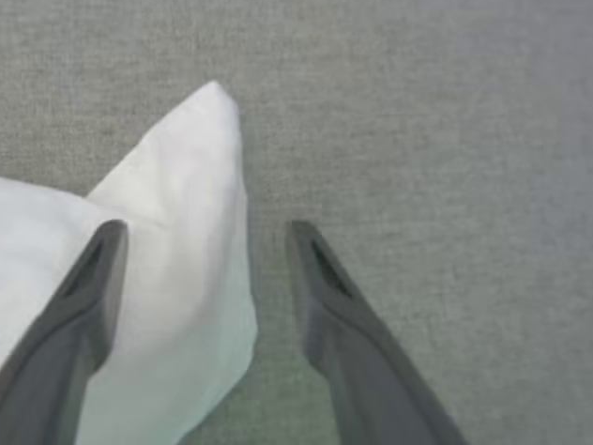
Tell me the distance from the viewpoint to the surface at (548, 62). The camera is 18.5 cm from the surface at (548, 62).
For this image, determine the depth of the surface at (581, 171). Depth: 17.7 cm.
Is the surface at (310, 255) or is the surface at (571, 345) the farther one from the camera? It would be the surface at (571, 345).
